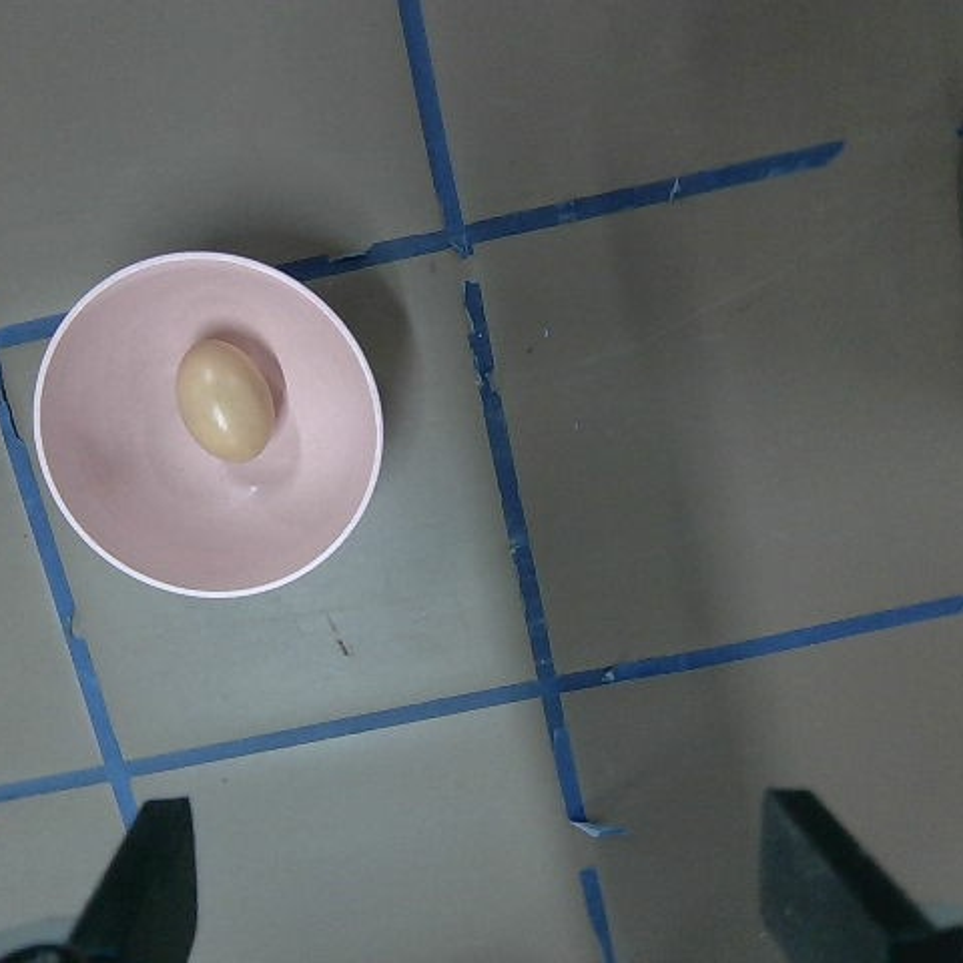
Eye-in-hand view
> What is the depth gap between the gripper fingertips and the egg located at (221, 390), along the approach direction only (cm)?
27 cm
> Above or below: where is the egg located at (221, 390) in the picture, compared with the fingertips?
above
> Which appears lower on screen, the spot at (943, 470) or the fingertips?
the fingertips
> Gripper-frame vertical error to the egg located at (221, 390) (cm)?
up by 7 cm
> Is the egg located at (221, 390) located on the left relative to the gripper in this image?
yes
